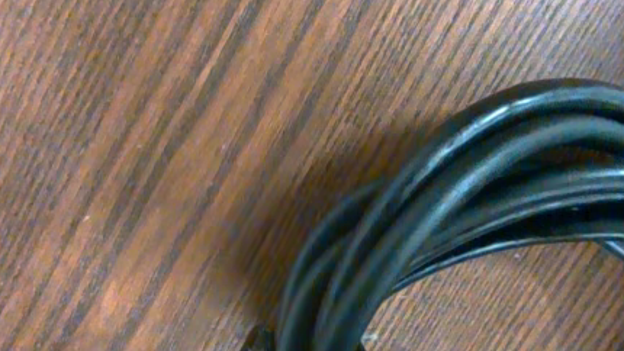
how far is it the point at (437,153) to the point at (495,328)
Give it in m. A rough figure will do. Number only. 0.05
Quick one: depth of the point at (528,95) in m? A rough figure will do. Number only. 0.08
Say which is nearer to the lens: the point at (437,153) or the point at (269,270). point at (437,153)
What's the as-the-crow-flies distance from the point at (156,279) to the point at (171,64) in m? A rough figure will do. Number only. 0.05
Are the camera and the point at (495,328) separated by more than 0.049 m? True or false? True.
